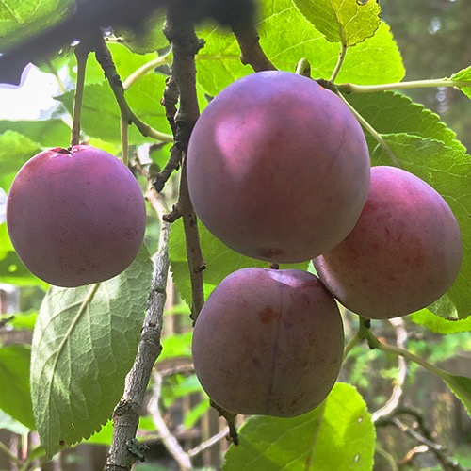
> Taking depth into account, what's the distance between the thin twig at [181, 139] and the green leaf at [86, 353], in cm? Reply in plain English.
The estimated distance from the green leaf at [86, 353] to the thin twig at [181, 139] is 9.5 centimeters.
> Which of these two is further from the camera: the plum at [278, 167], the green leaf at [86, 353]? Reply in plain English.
Comparing the plum at [278, 167] with the green leaf at [86, 353], the object at greater depth is the green leaf.
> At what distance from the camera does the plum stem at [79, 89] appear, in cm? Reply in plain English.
Relative to the camera, the plum stem at [79, 89] sits at a depth of 26.4 centimeters.
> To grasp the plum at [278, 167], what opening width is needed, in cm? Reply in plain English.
The estimated width of the plum at [278, 167] is 4.1 centimeters.
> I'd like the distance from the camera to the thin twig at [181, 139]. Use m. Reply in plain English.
Looking through the camera, the thin twig at [181, 139] is about 0.232 meters away.
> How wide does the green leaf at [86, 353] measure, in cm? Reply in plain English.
The real-world width of the green leaf at [86, 353] is close to 3.3 centimeters.
